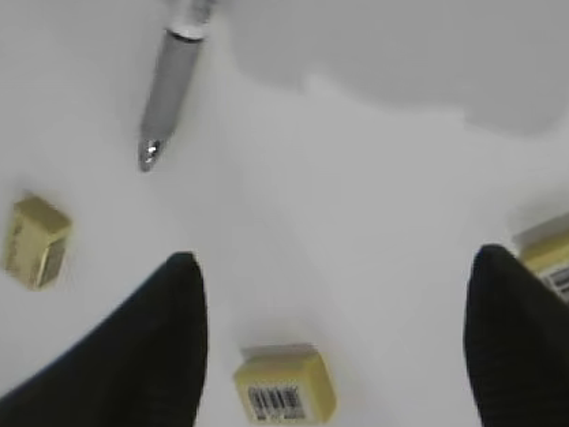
### How far apart, point to point, are pixel [380, 133] and the pen at [188, 34]?
A: 48.0 centimeters
B: 13.2 centimeters
C: 6.9 centimeters
D: 25.2 centimeters
C: 6.9 centimeters

### So how far is the eraser at [284, 385] from pixel [528, 328]?
A: 54.5 centimeters
B: 29.3 centimeters
C: 8.5 centimeters
D: 15.8 centimeters
D: 15.8 centimeters

### Work out how far the pen at [188, 34] is from the camera's viewpoint.
A: 21.3 centimeters
B: 12.1 centimeters
A: 21.3 centimeters

### how far pixel [109, 72] from pixel [324, 347]
A: 2.5 centimeters
B: 5.5 centimeters
C: 1.2 centimeters
D: 12.0 centimeters
D: 12.0 centimeters

### how far between pixel [341, 115] and pixel [107, 208]
A: 10.5 centimeters
B: 15.2 centimeters
C: 22.0 centimeters
D: 31.8 centimeters
A: 10.5 centimeters

### Tell me if pixel [517, 326] is beyond 16 centimeters from the camera.
A: Yes
B: No
B: No

